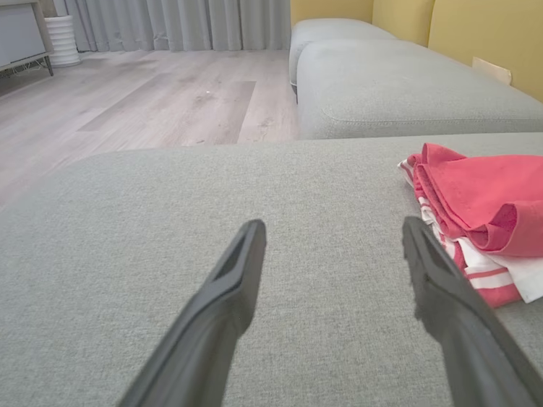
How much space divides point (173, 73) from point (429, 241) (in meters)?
2.910

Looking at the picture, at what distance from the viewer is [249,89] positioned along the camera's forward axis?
7.410 ft

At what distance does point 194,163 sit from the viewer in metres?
0.448

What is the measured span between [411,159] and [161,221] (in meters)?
0.242

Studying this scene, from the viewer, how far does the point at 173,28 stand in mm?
3618

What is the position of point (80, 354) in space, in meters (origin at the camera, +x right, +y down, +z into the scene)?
(-0.114, 0.091, 0.232)

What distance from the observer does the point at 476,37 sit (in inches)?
43.16

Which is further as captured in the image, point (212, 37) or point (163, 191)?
point (212, 37)

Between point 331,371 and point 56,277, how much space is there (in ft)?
0.718

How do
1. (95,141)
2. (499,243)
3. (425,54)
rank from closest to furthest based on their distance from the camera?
(499,243) → (425,54) → (95,141)

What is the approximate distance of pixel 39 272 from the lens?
0.301 m

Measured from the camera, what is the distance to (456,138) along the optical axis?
467 mm

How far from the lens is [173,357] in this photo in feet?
0.219

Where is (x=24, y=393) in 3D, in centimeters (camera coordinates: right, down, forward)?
(-13.8, 10.7, 21.7)

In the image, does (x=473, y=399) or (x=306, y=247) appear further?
(x=306, y=247)

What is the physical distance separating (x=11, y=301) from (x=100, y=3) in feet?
13.392

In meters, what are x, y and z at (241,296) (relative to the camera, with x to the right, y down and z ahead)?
(-0.007, 0.021, 0.084)

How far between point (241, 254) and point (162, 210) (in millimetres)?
279

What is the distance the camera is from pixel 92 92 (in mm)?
2317

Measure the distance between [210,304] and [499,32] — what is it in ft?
4.101

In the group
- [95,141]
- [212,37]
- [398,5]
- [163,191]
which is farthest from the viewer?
[212,37]

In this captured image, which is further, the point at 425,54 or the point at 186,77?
the point at 186,77

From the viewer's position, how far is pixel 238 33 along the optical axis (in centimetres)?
361.2
